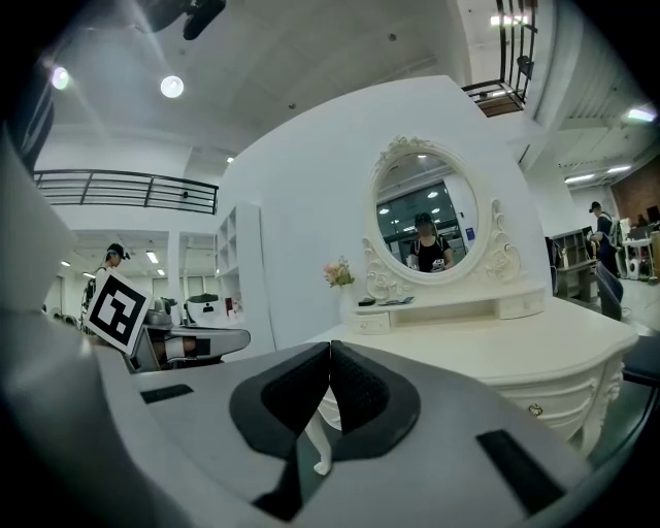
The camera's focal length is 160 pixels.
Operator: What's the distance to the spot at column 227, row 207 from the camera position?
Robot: 2240 mm, roughly.
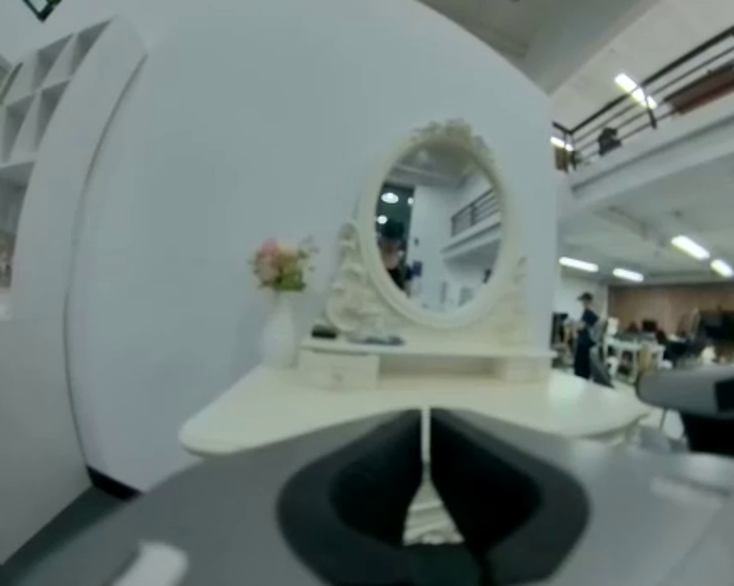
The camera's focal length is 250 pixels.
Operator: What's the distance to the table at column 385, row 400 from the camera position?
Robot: 495 mm, roughly.
